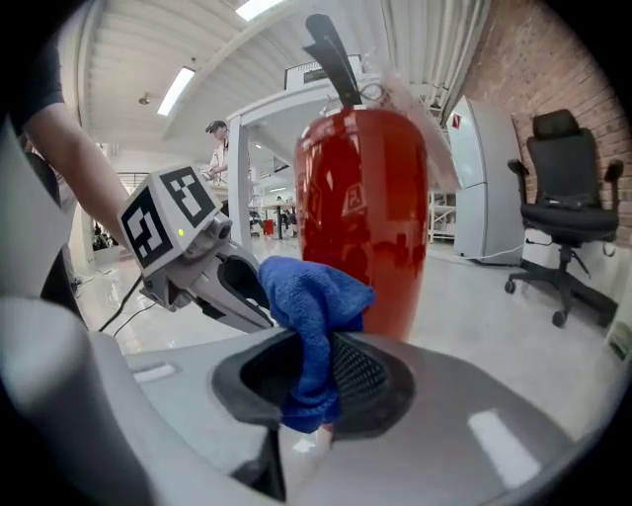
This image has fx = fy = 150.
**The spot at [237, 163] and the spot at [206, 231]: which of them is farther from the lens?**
spot at [237, 163]

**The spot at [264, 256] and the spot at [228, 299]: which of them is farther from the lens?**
spot at [264, 256]

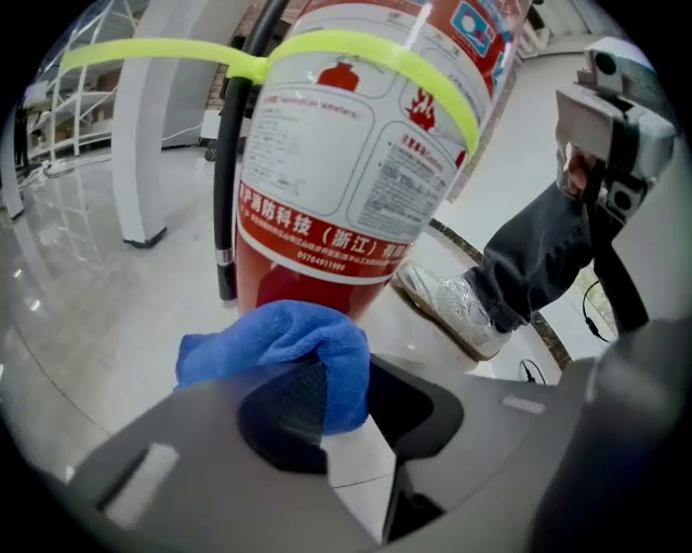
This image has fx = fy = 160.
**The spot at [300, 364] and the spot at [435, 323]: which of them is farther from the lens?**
spot at [435, 323]

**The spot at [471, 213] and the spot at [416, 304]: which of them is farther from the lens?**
spot at [471, 213]

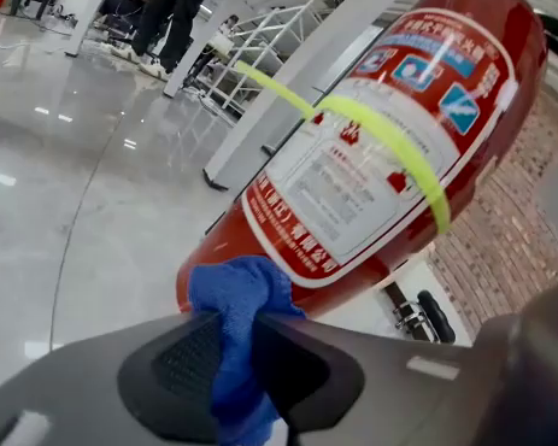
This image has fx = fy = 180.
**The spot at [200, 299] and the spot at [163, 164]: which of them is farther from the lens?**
spot at [163, 164]

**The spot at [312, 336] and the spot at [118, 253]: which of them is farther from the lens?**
spot at [118, 253]

